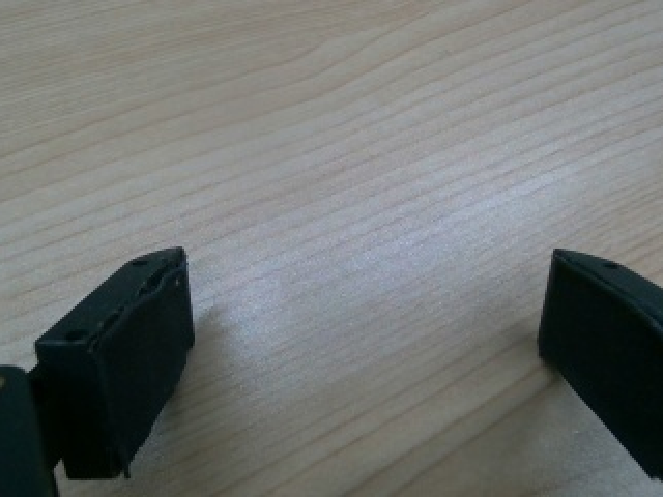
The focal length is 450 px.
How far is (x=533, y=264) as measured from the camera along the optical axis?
0.369 feet

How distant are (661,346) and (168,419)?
0.089 meters

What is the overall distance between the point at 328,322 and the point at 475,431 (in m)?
0.039

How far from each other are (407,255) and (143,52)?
0.111m

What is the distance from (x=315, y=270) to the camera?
11.1cm

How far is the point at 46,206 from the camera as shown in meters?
0.118

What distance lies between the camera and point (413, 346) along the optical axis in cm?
10.2

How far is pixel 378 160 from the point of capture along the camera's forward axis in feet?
0.417

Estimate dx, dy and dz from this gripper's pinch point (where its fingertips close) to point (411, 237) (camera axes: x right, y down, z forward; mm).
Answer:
(13, -10, 2)

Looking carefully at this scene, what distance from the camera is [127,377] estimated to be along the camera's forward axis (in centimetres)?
6.5

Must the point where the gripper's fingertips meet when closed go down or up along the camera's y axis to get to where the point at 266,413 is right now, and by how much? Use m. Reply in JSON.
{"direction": "down", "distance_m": 0.027}

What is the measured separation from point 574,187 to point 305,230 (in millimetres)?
75

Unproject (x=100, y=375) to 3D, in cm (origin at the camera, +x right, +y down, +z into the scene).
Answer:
(-3.1, 1.7, 5.9)

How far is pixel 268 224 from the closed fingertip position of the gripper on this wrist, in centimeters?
2.7

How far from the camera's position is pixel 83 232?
115 millimetres

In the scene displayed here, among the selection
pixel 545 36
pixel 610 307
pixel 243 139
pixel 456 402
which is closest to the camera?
pixel 610 307

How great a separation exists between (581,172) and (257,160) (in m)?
0.090

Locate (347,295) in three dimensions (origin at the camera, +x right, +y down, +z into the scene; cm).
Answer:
(0.4, 1.1, 10.8)

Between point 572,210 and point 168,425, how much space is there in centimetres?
11.2

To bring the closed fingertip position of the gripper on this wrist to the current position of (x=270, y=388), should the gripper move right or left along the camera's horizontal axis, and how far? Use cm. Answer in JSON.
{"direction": "left", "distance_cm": 2.0}

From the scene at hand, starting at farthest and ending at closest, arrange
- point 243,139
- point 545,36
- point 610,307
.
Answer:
point 545,36
point 243,139
point 610,307

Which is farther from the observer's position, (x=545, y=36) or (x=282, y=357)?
(x=545, y=36)

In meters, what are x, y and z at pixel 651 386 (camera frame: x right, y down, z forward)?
(0.047, 0.020, 0.067)

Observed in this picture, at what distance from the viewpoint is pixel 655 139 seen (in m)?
0.132

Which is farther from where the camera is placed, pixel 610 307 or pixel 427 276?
pixel 427 276

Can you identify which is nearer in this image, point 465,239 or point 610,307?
point 610,307

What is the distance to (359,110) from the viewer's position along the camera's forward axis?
136 mm
